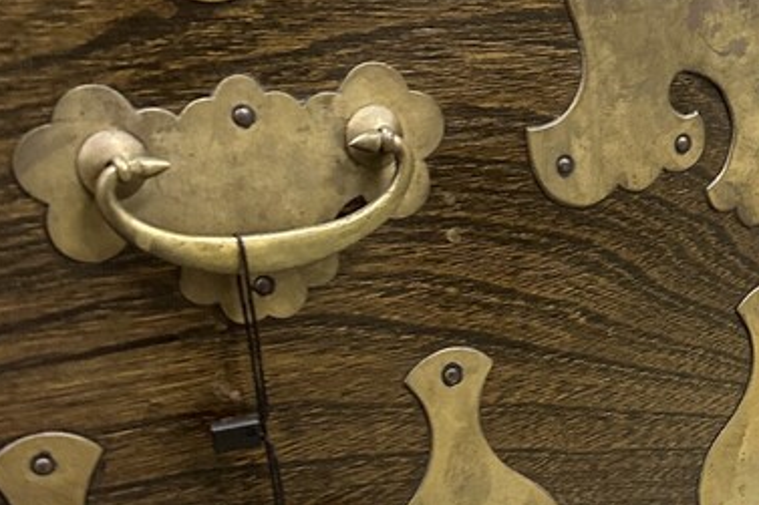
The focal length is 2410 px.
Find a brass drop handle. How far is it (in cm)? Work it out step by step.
Position in the image: (264, 250)
Endpoints: (99, 206), (409, 190)
Size in pixels = sqrt((409 - 99)**2 + (206 - 190)**2) = 310 px
Real size ~ 8.2 cm
Distance = focal length * real size / size in pixels = 2410 * 8.2 / 310 = 63.7 cm
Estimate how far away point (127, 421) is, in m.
0.65
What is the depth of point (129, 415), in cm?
65.0
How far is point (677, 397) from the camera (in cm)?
75.8
